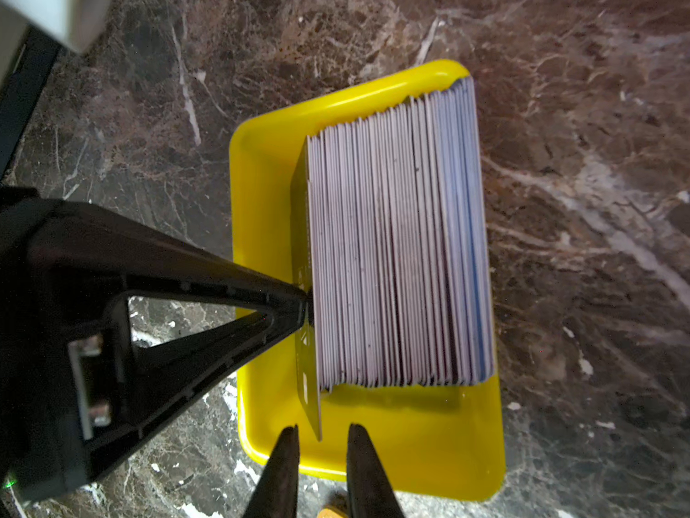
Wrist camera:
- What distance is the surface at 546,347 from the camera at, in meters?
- 0.128 meters, roughly.
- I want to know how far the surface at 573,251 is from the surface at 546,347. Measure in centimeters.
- Approximately 3.7 centimeters.
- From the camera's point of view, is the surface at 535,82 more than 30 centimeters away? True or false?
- False
